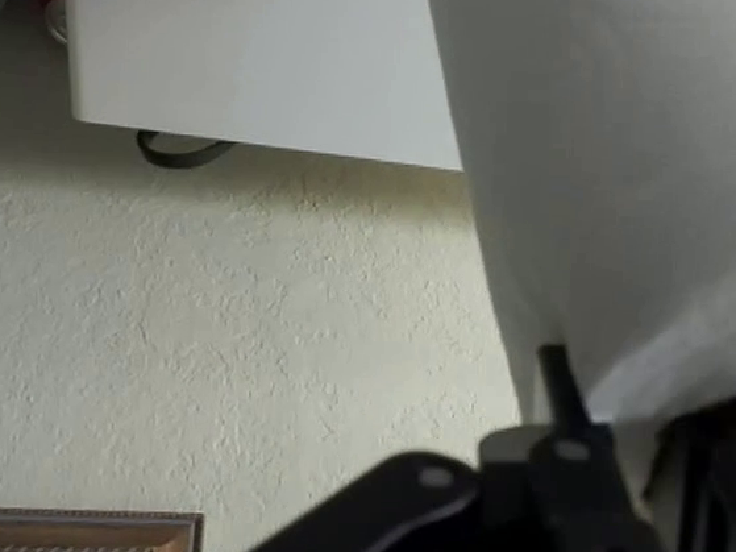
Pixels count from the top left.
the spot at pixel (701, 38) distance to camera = 5.3 inches.
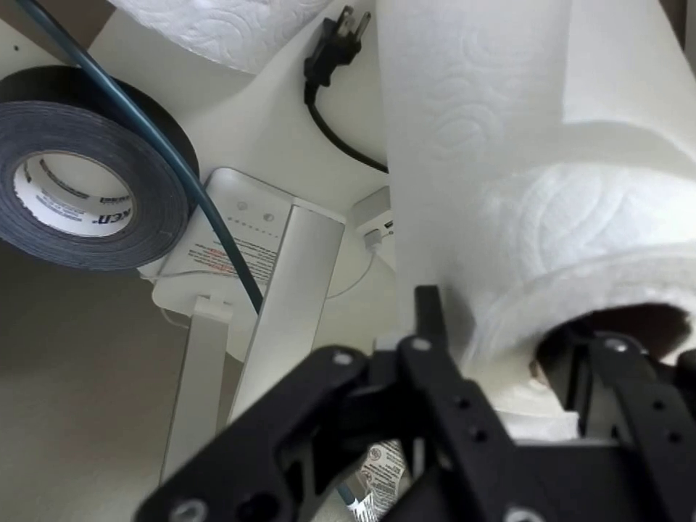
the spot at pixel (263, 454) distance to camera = 3.6 inches.
